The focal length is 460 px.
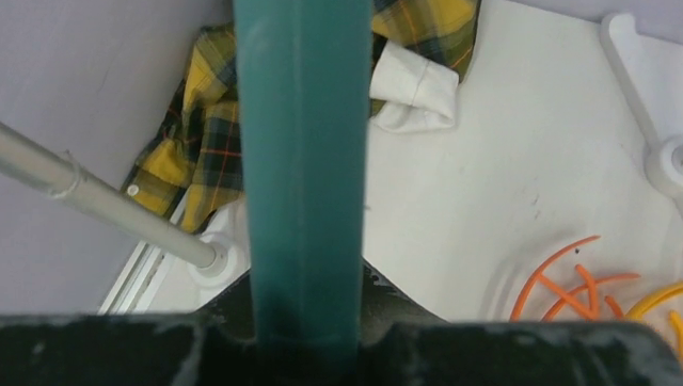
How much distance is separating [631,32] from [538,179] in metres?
0.203

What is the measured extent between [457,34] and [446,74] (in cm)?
4.2

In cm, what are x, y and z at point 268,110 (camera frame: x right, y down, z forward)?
(-0.8, -0.9, 4.8)

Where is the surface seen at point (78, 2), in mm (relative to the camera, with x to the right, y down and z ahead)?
(-216, -156, 359)

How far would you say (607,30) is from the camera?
0.519 metres

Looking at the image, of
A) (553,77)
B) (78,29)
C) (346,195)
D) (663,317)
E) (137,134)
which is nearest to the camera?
(346,195)

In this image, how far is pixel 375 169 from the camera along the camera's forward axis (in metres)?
0.514

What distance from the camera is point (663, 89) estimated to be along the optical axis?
49.7 cm

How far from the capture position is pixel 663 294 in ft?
1.390

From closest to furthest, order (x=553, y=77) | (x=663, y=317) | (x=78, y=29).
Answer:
(x=78, y=29) → (x=663, y=317) → (x=553, y=77)

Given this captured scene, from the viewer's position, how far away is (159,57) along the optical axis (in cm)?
47.2

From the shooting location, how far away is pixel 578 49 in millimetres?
535

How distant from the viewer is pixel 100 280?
0.523 m

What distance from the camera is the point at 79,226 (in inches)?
18.13

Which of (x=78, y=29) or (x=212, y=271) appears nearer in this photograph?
(x=78, y=29)

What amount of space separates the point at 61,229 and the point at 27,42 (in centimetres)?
18.7

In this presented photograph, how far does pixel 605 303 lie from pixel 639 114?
0.205m

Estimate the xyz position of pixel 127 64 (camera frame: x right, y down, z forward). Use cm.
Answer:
(-21.0, -12.6, 43.5)

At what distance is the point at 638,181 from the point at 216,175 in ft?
1.428

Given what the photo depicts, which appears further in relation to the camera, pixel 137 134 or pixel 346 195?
pixel 137 134

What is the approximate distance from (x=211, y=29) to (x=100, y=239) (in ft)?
0.865

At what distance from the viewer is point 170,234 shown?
370 mm

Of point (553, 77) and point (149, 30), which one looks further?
point (553, 77)
